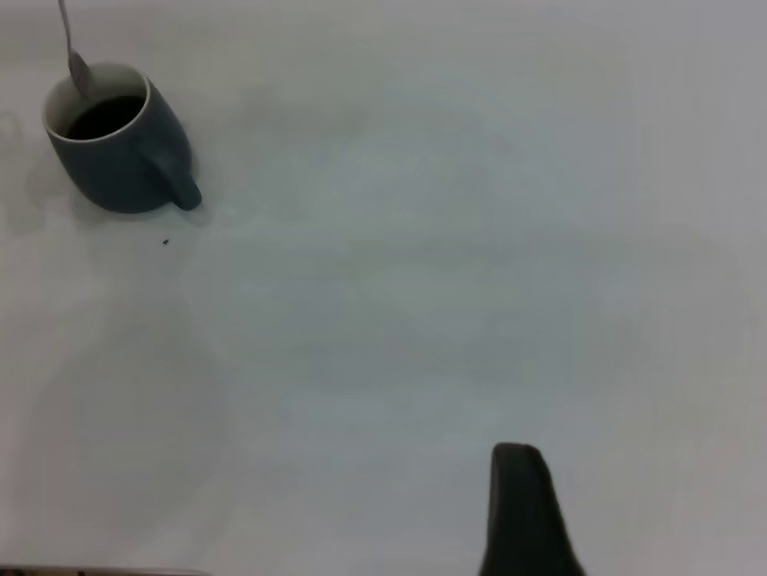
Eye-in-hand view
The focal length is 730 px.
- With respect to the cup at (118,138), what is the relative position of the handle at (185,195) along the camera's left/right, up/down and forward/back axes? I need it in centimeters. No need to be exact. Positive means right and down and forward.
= 4, 3, 5
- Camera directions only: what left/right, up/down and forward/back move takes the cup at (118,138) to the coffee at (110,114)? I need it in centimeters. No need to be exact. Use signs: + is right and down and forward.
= -3, -4, 8
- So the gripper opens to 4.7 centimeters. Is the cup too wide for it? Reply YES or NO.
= YES
